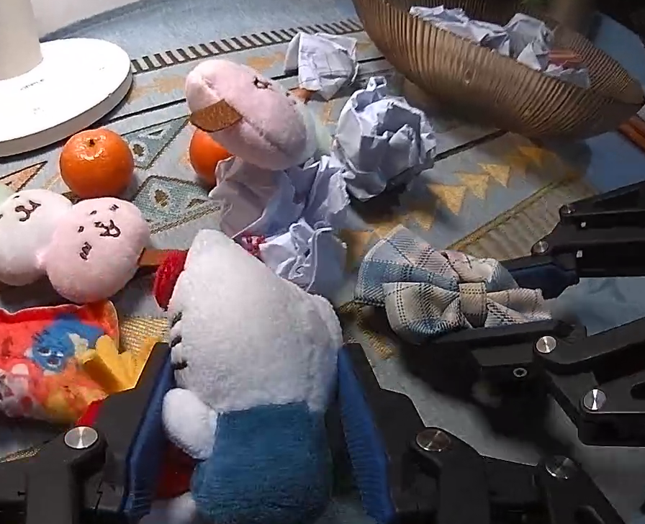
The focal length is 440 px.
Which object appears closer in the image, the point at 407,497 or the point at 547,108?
the point at 407,497

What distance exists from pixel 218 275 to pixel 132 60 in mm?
299

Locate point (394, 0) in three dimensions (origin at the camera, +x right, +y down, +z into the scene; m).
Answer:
(0.081, -0.256, 0.382)

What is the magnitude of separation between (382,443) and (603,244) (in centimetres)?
12.8

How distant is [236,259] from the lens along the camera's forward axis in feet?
0.36

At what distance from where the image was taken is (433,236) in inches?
9.08

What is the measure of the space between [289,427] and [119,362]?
68 millimetres

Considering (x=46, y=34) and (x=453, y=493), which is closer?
(x=453, y=493)

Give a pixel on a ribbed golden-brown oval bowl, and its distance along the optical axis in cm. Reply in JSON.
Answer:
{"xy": [476, 78], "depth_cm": 24.1}

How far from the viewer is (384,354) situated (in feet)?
0.59

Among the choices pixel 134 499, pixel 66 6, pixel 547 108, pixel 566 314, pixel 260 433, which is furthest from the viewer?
pixel 66 6

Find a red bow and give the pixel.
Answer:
(168, 280)

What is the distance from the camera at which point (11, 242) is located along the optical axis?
149mm

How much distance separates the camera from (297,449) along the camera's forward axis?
0.09m

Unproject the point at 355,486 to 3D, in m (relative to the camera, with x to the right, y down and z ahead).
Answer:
(0.014, 0.080, 0.143)

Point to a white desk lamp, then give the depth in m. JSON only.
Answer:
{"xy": [34, 99], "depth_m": 0.238}

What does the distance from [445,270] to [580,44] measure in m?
0.37

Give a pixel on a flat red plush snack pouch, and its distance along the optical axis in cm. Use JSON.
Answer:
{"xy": [15, 362], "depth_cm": 12.3}

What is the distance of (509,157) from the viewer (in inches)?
11.64

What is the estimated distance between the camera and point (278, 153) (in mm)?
155

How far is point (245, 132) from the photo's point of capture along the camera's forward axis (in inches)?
5.83
